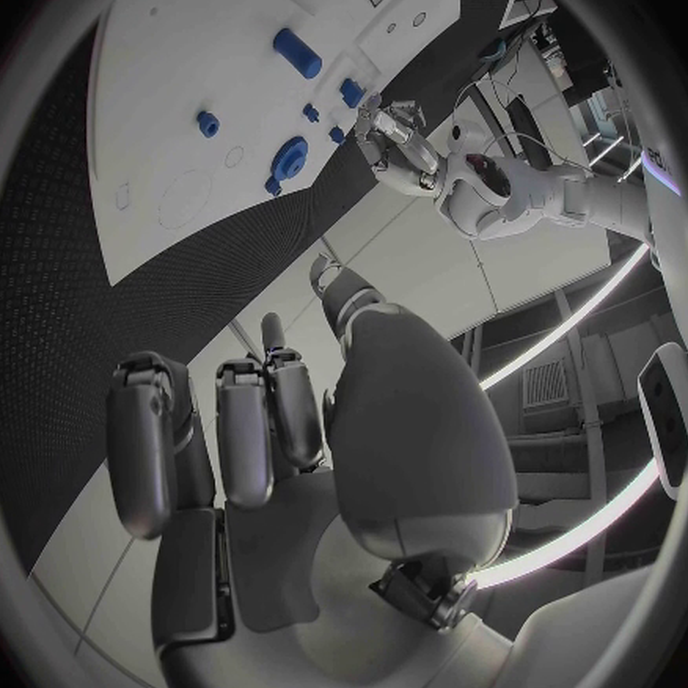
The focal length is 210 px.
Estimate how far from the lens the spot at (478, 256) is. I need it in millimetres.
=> Roughly 1325mm.
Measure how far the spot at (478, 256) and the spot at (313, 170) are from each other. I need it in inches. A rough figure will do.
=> Roughly 56in.
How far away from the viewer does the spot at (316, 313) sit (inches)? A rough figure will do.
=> Roughly 60in.
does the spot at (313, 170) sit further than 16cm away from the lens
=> Yes.
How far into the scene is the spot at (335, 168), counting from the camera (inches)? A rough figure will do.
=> Roughly 18in.
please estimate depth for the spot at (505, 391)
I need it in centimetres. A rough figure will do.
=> Roughly 252cm.
